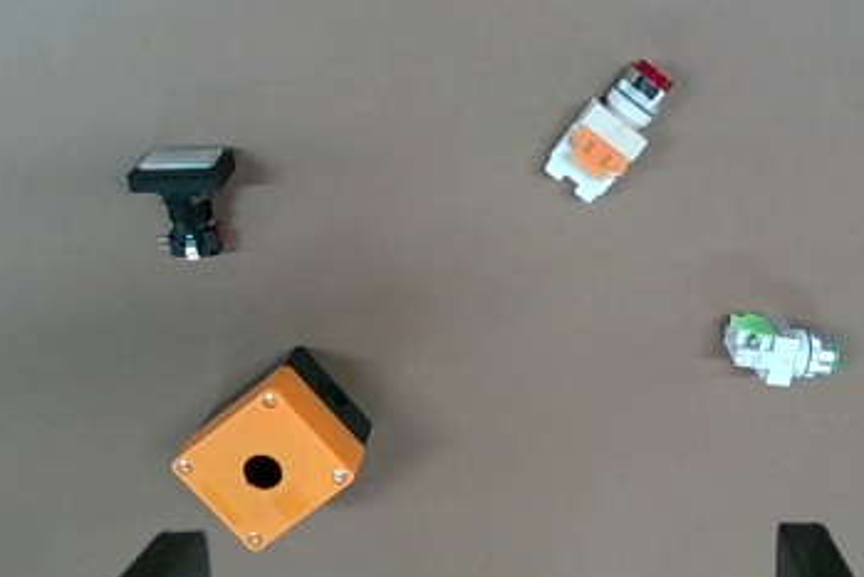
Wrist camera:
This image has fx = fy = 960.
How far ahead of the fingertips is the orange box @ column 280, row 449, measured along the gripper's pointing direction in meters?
0.35 m

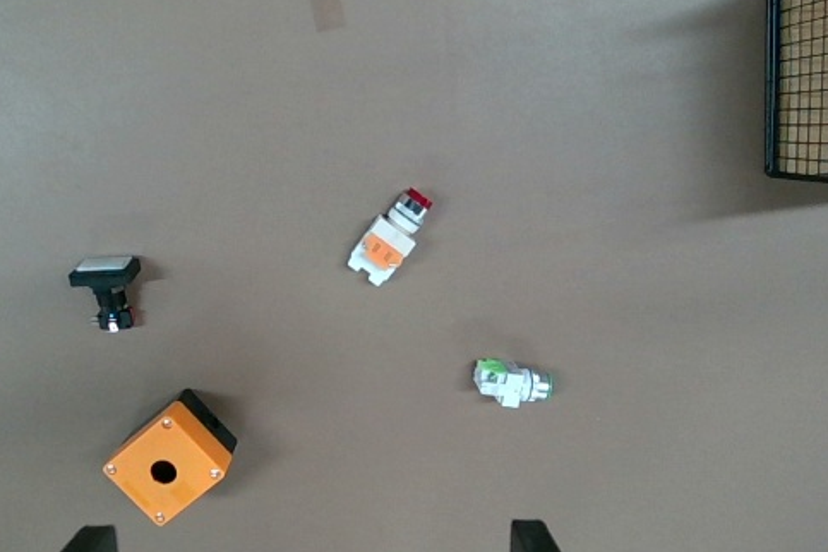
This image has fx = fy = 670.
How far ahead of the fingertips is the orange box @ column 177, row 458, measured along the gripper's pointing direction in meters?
0.37 m

